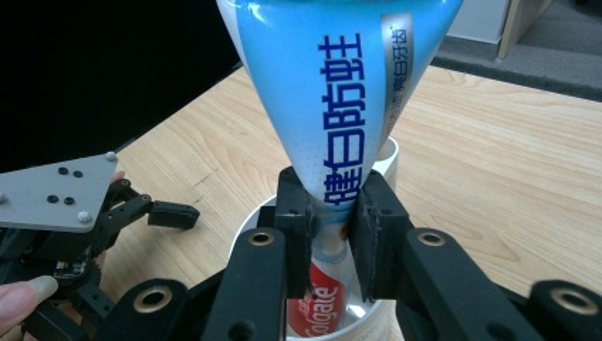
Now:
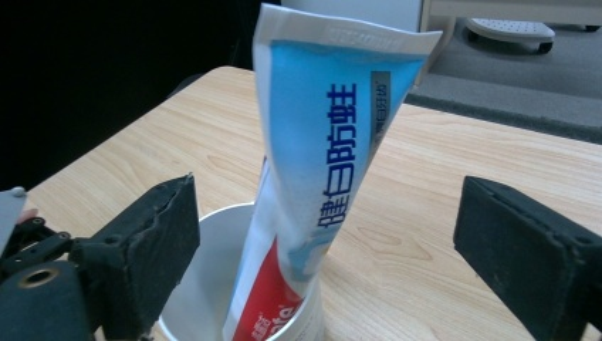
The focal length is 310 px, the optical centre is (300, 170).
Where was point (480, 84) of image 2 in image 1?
[585, 57]
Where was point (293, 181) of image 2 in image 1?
moved
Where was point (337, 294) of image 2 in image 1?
hidden
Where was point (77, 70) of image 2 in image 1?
[155, 41]
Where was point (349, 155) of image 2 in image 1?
moved
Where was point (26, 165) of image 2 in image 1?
[113, 128]
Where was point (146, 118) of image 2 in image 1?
[217, 89]
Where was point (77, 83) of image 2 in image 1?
[155, 53]
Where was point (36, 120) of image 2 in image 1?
[121, 87]
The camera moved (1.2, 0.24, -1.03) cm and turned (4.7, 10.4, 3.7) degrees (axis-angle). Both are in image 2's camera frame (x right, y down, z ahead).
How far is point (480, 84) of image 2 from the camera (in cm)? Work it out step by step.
Match in image 1: (585, 57)
Lens distortion: small
With the camera's turn undone = (585, 57) rotated by (-4.7, -10.4, -3.7) degrees = (484, 84)
Disparity in x = 484 − 480 = 4 px, too small to triangulate
Estimated depth ≈ 132.3 cm
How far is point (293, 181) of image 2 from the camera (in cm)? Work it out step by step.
Match in image 1: it moved, so can't triangulate
Estimated depth ≈ 8.6 cm
